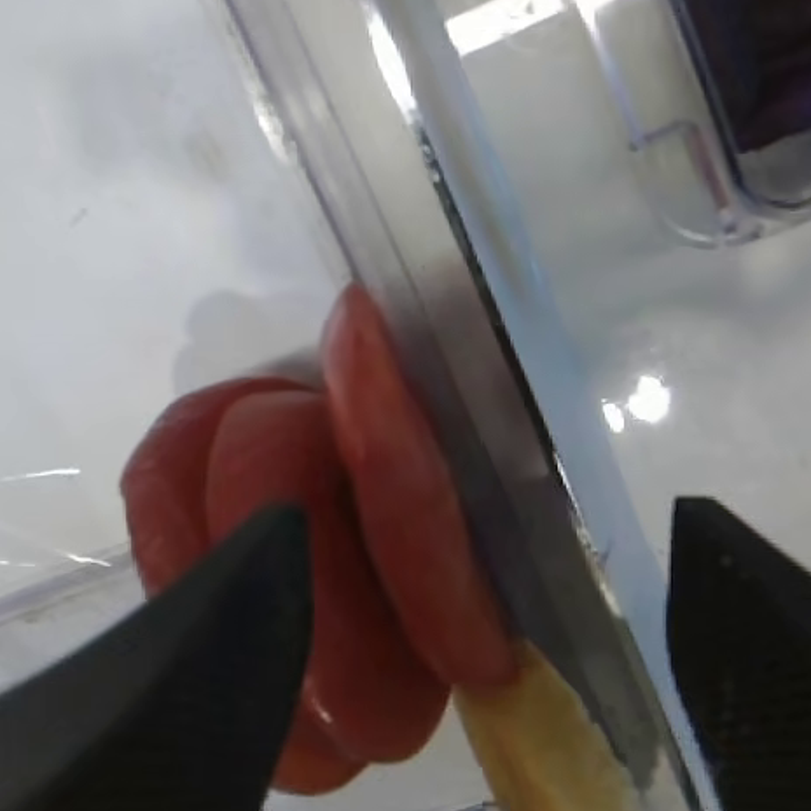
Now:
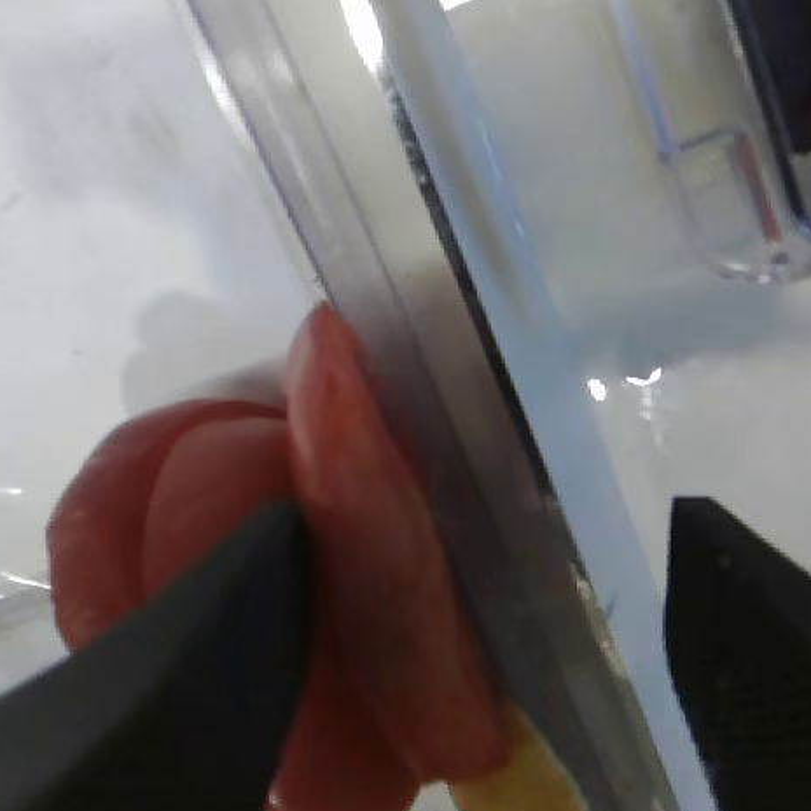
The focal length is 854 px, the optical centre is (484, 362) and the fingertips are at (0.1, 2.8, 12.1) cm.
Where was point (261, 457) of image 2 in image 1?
[304, 414]
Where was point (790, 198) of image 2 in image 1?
[733, 174]
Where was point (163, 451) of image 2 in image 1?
[220, 413]
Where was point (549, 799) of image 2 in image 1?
[555, 709]
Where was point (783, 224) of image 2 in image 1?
[731, 198]
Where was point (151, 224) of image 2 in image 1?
[200, 231]
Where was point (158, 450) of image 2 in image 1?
[215, 412]
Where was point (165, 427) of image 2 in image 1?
[217, 397]
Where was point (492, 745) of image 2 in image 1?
[504, 663]
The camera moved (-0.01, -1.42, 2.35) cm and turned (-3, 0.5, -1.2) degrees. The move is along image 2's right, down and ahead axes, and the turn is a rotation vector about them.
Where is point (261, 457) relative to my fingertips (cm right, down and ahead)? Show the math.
In image 1: (304, 414)
Lens distortion: small
Corrected for the turn = (304, 414) rotated by (3, -0.5, 1.2) degrees = (296, 365)
Shift in y = 365 - 457 = -92 px
Pixels from centre = 365 - 362 = 3 px
Depth = (focal length * move down - pixels from centre * move ahead) / shift = (854 * (-1.42) - 3 * 2.35) / (-92) = (-1212.68 - 7.05) / (-92) = -1219.73 / (-92) = 13.3 cm
Right of the camera = (x - centre x) * depth / focal length = (261 - 484) * 13.3 / 854 = -3.5 cm
Down from the camera = (y - centre y) * depth / focal length = (457 - 362) * 13.3 / 854 = 1.5 cm
From the fingertips = (right, down, depth) - fingertips = (-3.5, 1.5, 13.3) - (0.1, 2.8, 12.1) = (-3.6, -1.3, 1.2) cm
Is that point where the fingertips would close? no
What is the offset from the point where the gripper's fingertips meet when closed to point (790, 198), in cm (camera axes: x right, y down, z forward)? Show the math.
In image 1: (733, 174)
Lens distortion: small
Corrected for the turn = (733, 174) rotated by (3, -0.5, 1.2) degrees = (732, 132)
Shift in y = 132 - 198 = -66 px
Pixels from centre = 132 - 362 = -230 px
Depth = (focal length * move down - pixels from centre * move ahead) / shift = (854 * (-1.42) - (-230) * 2.35) / (-66) = (-1212.68 - (-540.5)) / (-66) = -672.18 / (-66) = 10.2 cm
Right of the camera = (x - centre x) * depth / focal length = (790 - 484) * 10.2 / 854 = 3.7 cm
Down from the camera = (y - centre y) * depth / focal length = (198 - 362) * 10.2 / 854 = -2.0 cm
From the fingertips = (right, down, depth) - fingertips = (3.7, -2.0, 10.2) - (0.1, 2.8, 12.1) = (3.6, -4.8, -1.9) cm
Is that point where the fingertips would close? no
